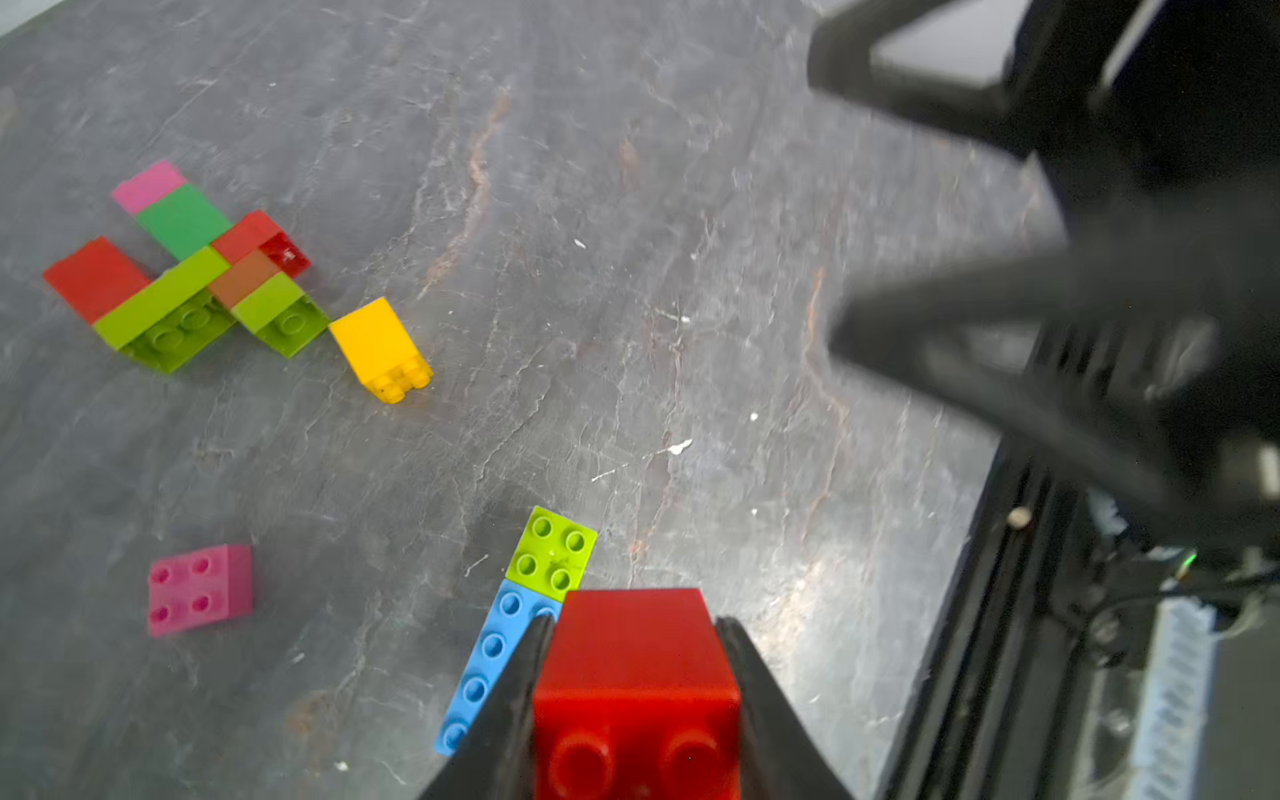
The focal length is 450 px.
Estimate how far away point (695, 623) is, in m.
0.09
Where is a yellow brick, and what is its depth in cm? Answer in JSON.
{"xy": [375, 343], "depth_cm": 24.5}
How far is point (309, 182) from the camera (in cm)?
30.2
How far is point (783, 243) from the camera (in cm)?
34.6
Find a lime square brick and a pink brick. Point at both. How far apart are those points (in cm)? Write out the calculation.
Lime square brick: pixel (553, 551), depth ≈ 20.3 cm
Pink brick: pixel (202, 585), depth ≈ 21.3 cm
Gap across the image ≈ 17.0 cm
Depth gap = 21.3 - 20.3 = 1.0 cm
Straight-line distance = √(gap across the image² + depth gap²) = √(17.0² + 1.0²) = 17.0 cm
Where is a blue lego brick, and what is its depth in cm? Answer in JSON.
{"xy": [517, 604], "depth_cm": 19.5}
